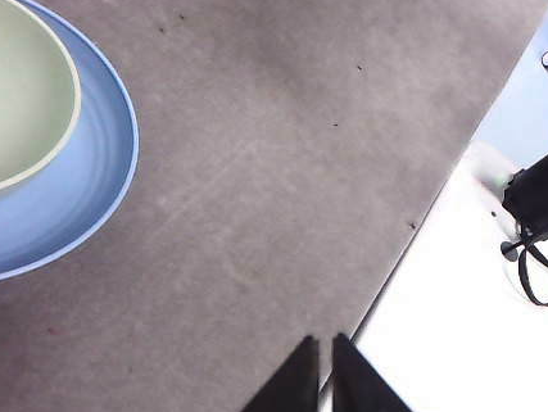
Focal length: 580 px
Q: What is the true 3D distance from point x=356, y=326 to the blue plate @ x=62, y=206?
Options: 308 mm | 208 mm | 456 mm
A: 208 mm
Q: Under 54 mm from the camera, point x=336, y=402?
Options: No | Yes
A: No
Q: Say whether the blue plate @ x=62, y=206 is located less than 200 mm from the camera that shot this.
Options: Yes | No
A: No
